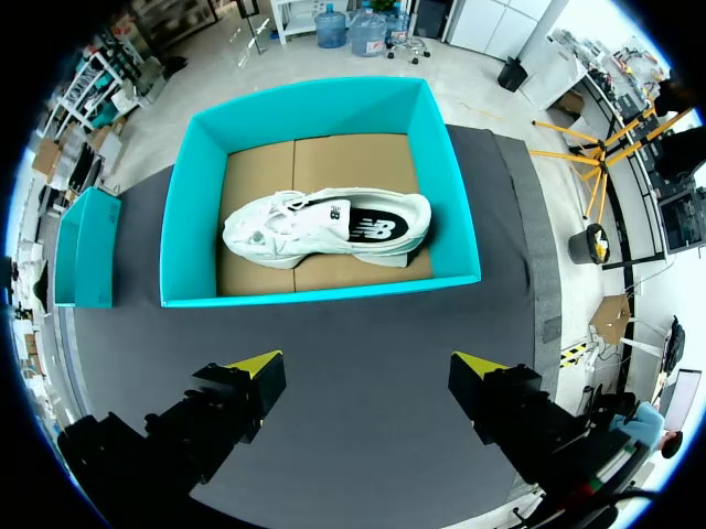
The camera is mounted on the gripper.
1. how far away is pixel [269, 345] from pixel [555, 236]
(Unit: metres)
1.718 m
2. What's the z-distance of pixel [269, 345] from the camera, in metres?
0.331 m
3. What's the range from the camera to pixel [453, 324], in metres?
0.349 m
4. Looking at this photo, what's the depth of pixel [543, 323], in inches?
14.1 in
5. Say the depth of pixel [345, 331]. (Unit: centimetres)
34.0 cm
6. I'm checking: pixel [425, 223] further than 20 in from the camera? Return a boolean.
False
